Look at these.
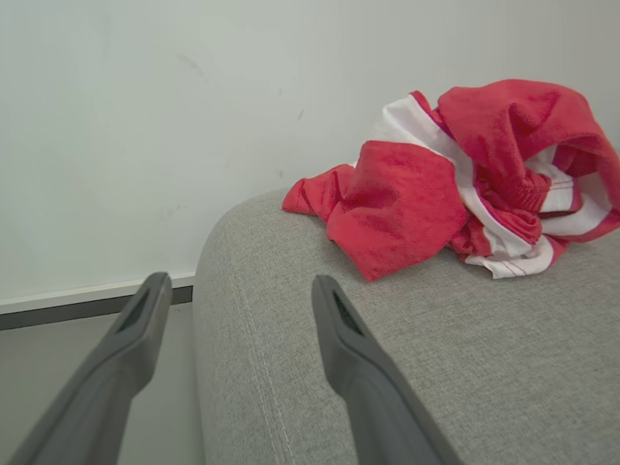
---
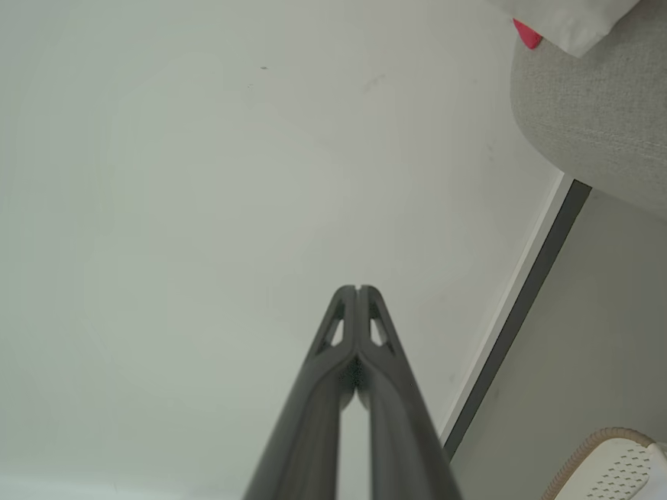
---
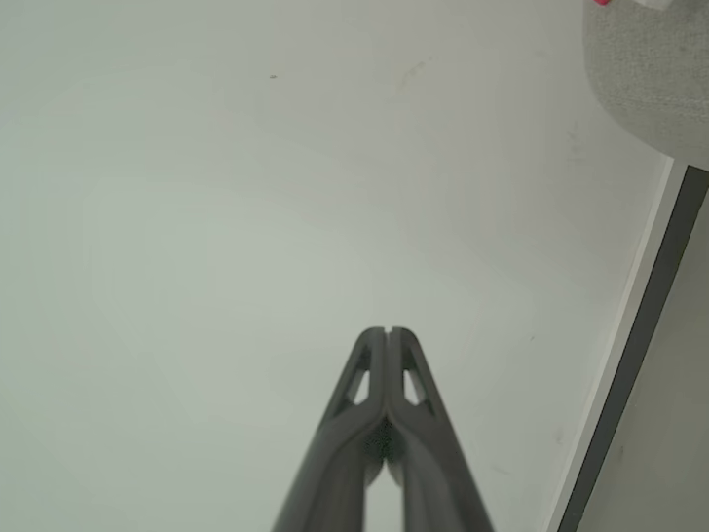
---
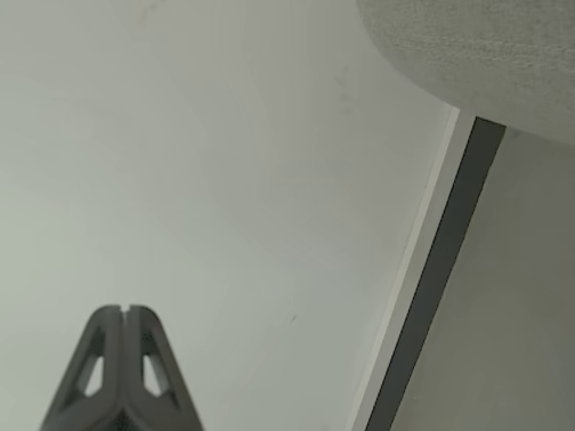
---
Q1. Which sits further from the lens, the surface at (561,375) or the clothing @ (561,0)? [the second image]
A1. The surface at (561,375).

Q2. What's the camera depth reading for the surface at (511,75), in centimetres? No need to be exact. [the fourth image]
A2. 29 centimeters.

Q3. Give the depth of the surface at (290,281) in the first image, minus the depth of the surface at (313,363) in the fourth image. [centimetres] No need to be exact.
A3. -53 centimeters.

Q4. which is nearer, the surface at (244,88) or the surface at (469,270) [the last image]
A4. The surface at (244,88).

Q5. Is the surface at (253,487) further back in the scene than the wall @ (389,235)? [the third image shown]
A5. Yes.

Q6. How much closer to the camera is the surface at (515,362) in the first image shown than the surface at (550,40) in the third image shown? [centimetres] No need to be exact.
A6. 39 centimeters.

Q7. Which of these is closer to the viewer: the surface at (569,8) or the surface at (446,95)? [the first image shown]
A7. The surface at (446,95).

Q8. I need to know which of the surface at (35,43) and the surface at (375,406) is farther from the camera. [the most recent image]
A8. The surface at (375,406).

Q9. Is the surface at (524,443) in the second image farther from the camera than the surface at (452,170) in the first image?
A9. Yes.

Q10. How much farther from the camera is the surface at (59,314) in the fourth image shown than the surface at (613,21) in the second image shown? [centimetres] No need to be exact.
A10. 45 centimeters.

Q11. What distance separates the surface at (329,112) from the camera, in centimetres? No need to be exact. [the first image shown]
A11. 60 centimeters.

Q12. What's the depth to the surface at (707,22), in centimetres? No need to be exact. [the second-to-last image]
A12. 21 centimeters.

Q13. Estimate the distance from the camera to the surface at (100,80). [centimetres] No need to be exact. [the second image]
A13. 57 centimeters.

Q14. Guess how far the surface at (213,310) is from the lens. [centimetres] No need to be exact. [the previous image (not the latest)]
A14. 70 centimeters.

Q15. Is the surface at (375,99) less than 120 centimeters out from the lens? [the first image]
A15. Yes.

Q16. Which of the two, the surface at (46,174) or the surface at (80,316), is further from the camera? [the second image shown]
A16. The surface at (80,316).

